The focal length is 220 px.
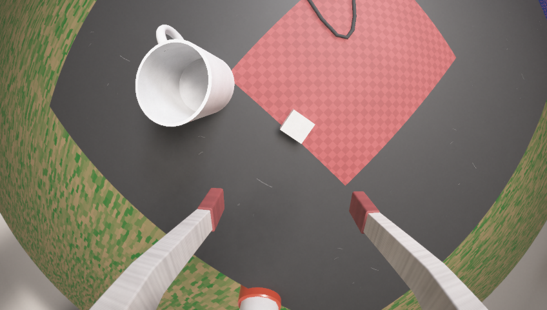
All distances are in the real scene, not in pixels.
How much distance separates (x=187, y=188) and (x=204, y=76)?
16.8 centimetres

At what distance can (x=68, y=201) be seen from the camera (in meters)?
1.22

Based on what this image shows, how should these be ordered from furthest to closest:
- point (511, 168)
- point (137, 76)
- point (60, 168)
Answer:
point (60, 168), point (511, 168), point (137, 76)

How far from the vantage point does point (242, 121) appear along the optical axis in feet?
0.93

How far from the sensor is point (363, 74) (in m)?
0.26

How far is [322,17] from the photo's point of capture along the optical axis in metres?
0.24

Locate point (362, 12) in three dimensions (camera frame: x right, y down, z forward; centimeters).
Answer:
(12.4, -19.8, 23.6)

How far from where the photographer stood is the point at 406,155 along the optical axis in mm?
292

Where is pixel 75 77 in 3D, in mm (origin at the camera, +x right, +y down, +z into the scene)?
(-364, -143, 259)

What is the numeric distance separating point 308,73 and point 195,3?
0.19m

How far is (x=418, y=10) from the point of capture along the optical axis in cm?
22.7

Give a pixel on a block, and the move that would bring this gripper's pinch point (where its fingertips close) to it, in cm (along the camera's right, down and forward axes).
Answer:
(297, 126), offset (1.9, -7.0, 11.1)

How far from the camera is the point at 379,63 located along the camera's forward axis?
10.08 inches

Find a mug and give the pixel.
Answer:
[181,81]

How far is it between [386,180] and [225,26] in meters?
0.33

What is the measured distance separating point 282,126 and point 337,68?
0.355 feet

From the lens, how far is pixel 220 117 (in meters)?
0.28

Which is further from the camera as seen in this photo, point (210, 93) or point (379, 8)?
point (379, 8)
